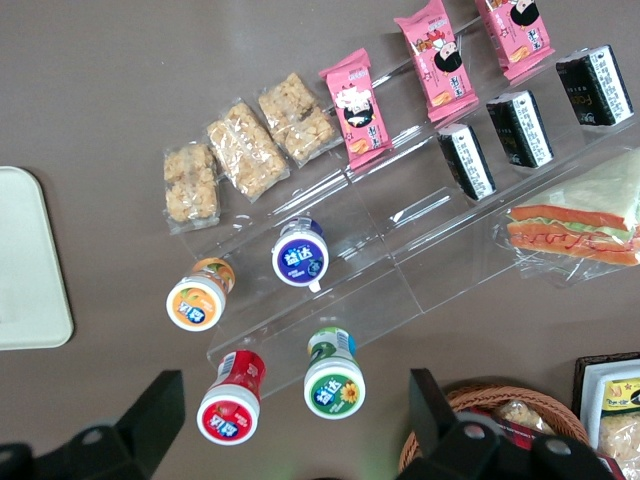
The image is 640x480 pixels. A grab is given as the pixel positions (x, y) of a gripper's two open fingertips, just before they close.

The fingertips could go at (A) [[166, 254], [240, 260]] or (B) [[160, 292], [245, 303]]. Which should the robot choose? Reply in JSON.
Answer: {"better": "B", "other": "slips"}

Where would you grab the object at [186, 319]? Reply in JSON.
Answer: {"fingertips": [[172, 274], [232, 314]]}

